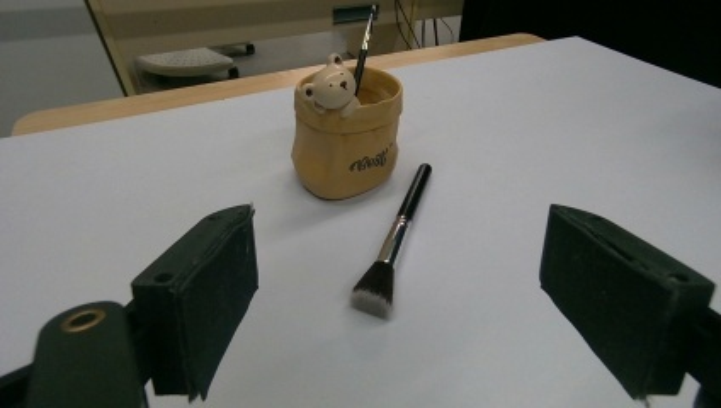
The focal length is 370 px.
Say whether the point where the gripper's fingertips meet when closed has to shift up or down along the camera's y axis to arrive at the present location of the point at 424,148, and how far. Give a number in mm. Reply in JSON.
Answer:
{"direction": "up", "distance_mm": 59}

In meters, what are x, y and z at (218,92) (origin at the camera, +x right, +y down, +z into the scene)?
(-0.179, -0.139, 0.460)

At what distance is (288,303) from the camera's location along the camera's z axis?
218 millimetres

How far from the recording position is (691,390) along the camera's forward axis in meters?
0.189

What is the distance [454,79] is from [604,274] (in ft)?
1.446

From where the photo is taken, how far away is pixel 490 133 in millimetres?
376

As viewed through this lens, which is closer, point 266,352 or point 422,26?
point 266,352

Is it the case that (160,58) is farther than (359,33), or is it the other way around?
(359,33)

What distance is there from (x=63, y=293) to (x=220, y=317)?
20.5cm

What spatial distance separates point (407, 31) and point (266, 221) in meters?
1.660

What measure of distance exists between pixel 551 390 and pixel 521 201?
150mm

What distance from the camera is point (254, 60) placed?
2.052m

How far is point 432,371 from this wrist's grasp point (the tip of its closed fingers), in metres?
0.114

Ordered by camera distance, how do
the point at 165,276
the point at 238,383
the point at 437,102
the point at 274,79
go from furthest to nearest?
the point at 274,79, the point at 437,102, the point at 238,383, the point at 165,276

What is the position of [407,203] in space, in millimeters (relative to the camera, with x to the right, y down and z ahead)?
(34, 0, 275)

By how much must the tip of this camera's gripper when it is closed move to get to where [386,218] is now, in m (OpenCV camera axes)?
(0.009, 0.004, 0.162)

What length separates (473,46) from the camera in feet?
2.074

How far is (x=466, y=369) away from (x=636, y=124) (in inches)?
14.55

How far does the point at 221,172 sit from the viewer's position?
30.9 cm

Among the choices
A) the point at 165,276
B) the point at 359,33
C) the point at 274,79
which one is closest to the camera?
the point at 165,276

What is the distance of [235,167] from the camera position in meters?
0.315

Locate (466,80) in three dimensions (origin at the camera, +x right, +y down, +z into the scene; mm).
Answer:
(135, -158, 472)

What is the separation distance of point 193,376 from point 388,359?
0.475 feet

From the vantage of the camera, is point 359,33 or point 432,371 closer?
point 432,371

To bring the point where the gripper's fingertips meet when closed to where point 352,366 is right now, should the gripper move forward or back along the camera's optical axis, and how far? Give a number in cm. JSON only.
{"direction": "forward", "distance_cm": 7.8}

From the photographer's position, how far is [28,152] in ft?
1.048

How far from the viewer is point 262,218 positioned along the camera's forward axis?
270 mm
